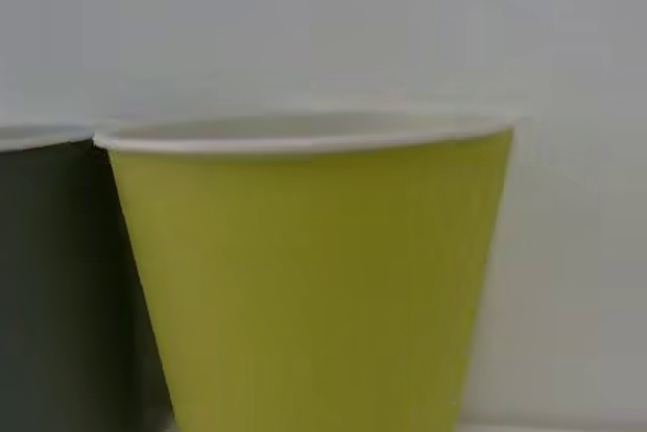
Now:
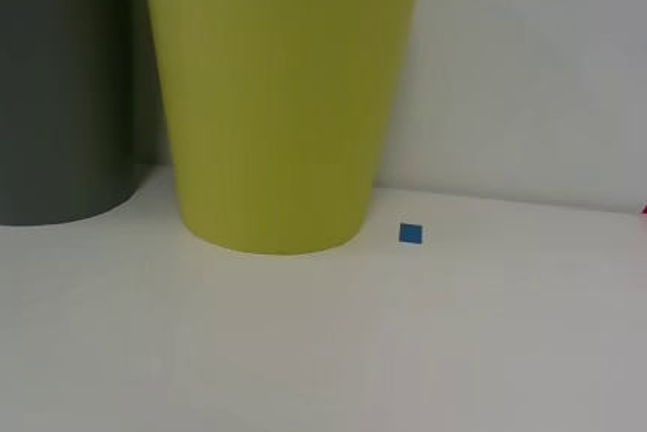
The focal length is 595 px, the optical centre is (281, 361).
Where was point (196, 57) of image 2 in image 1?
[202, 356]
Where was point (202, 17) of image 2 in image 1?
[206, 314]
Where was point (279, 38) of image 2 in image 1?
[312, 337]
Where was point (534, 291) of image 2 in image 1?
out of view
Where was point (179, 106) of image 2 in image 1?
[186, 402]
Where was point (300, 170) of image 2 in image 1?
out of view
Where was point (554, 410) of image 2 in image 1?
out of view
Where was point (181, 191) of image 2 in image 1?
out of view
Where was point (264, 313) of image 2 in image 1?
out of view
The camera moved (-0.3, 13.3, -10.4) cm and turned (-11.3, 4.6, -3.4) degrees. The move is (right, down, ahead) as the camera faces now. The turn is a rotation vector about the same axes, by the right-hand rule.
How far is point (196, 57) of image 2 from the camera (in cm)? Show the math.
In image 1: (202, 356)
Lens distortion: small
With the camera's turn undone = (202, 356) rotated by (11.3, -4.6, 3.4) degrees = (154, 230)
Disparity in y = 230 - 57 = 173 px
Pixels from centre = 230 - 361 = -131 px
Depth = (focal length * move down - pixels from centre * move ahead) / disparity = (595 * 13.3 - (-131) * (-10.4)) / 173 = (7913.5 - 1362.4) / 173 = 6551.1 / 173 = 37.9 cm
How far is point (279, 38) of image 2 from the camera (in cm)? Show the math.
In image 1: (312, 337)
Lens distortion: small
With the camera's turn undone = (312, 337) rotated by (11.3, -4.6, 3.4) degrees = (269, 218)
Disparity in y = 218 - 38 = 180 px
Pixels from centre = 218 - 361 = -143 px
Depth = (focal length * move down - pixels from centre * move ahead) / disparity = (595 * 13.3 - (-143) * (-10.4)) / 180 = (7913.5 - 1487.2) / 180 = 6426.3 / 180 = 35.7 cm
